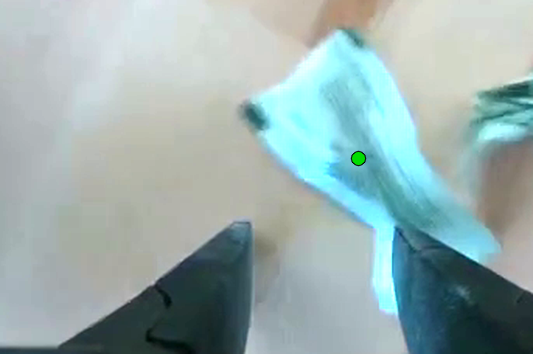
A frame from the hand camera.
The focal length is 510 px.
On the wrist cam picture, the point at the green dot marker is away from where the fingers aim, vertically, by 19 millimeters up.
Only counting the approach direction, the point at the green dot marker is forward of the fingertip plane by 8 millimeters.
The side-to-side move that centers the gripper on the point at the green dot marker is 6 millimeters right.
